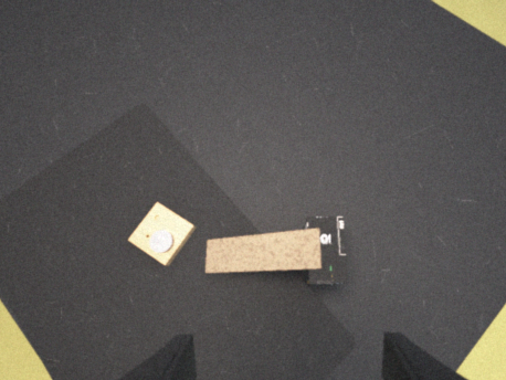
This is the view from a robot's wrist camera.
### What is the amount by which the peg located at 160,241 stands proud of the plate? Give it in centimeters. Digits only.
0.9

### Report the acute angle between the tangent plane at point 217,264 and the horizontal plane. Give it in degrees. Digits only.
26

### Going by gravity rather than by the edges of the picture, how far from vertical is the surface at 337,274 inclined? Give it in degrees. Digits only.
90

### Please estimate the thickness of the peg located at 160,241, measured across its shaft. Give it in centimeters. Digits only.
3.4

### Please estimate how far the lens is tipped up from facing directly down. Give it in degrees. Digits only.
21

